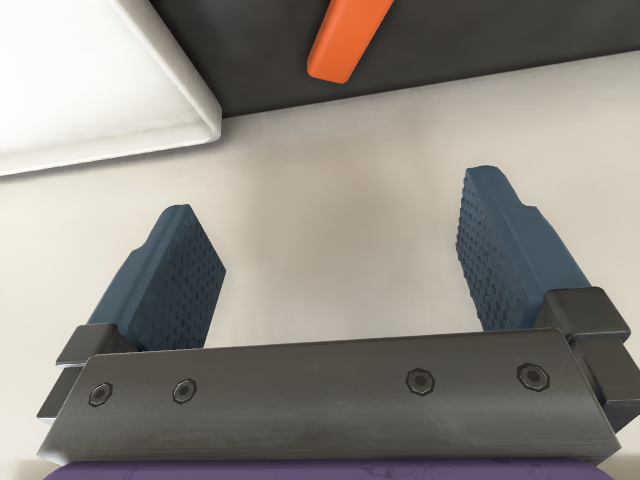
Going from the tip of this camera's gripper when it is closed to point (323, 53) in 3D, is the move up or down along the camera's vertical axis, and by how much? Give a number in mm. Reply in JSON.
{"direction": "up", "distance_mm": 80}

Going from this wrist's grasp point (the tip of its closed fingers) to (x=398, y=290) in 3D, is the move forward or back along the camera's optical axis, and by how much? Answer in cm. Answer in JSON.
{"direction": "forward", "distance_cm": 3.5}

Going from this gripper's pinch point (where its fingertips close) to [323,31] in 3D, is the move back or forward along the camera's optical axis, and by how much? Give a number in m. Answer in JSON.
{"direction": "forward", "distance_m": 0.019}

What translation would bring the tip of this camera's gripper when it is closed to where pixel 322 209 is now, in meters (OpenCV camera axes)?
(-0.002, -0.011, 0.054)

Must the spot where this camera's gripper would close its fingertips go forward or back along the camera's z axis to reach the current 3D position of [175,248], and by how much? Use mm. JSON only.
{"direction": "back", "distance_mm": 18}

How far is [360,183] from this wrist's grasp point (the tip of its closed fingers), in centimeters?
6.2

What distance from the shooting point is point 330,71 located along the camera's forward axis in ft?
0.552

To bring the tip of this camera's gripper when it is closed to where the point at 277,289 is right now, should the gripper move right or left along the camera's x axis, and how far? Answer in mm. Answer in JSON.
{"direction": "left", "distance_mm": 25}

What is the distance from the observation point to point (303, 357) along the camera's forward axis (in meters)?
0.066

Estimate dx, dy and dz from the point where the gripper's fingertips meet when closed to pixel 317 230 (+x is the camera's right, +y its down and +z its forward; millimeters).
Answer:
(-4, 0, 51)

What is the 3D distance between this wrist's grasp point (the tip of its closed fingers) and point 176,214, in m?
0.054

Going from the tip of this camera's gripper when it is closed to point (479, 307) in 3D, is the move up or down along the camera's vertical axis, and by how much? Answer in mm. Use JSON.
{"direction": "down", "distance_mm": 26}

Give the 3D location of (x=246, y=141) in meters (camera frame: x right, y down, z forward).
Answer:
(-0.044, -0.058, 0.206)

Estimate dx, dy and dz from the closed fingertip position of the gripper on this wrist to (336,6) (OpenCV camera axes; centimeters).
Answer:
(0.4, -8.8, 0.7)

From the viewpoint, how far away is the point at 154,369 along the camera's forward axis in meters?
0.070

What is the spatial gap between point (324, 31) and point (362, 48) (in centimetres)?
1.9

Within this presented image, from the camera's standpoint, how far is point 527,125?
0.178m

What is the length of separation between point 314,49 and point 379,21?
0.032m

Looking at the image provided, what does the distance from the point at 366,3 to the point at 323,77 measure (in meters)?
0.041

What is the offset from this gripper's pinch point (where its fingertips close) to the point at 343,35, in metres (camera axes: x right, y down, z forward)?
(0.007, -0.083, 0.018)
